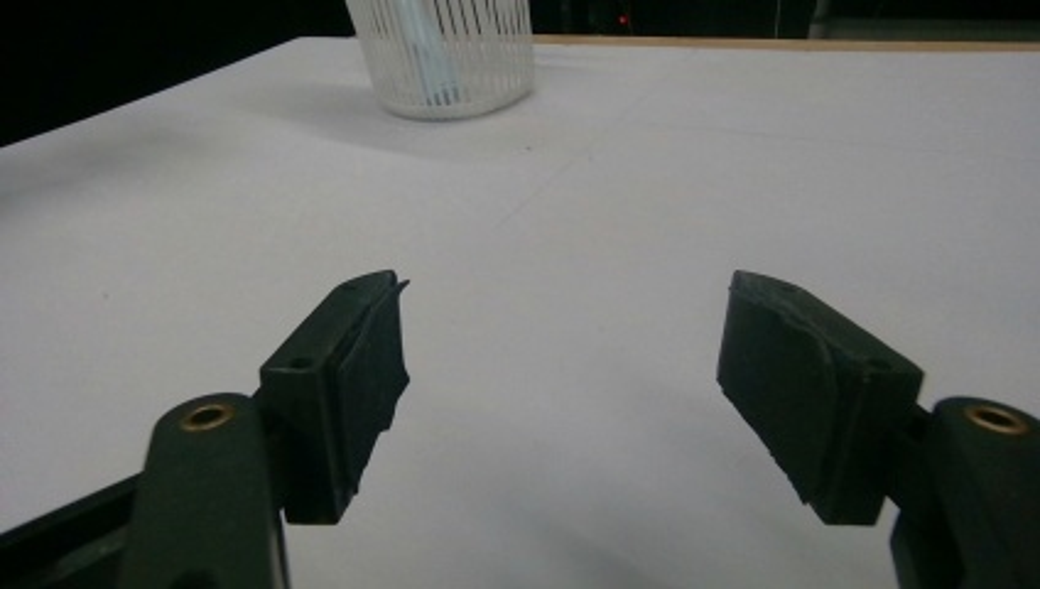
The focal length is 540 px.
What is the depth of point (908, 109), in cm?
28.8
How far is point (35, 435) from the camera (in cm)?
19.0
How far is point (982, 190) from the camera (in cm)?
22.2
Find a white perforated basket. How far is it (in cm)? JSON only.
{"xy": [445, 47], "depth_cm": 33.2}
